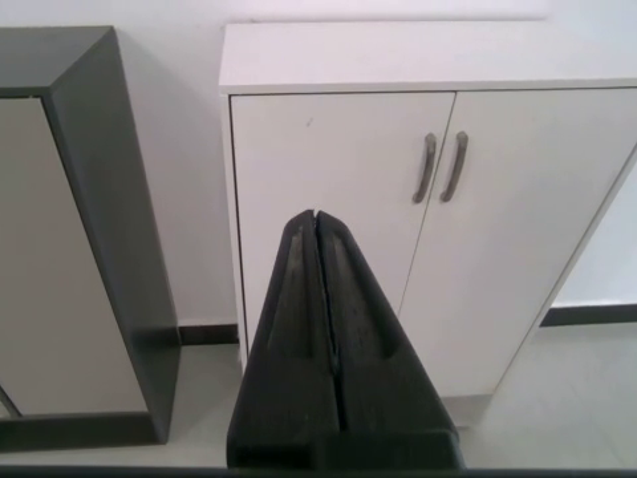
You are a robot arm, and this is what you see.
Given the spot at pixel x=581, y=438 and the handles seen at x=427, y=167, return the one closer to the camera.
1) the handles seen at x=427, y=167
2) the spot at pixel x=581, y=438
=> 1
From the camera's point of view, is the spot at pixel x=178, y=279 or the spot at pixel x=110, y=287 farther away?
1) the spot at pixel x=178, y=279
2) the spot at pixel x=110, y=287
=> 1
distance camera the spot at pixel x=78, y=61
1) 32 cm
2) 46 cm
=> 2
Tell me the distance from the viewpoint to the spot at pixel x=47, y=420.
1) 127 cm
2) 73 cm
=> 2
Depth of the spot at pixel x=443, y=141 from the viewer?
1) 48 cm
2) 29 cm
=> 1
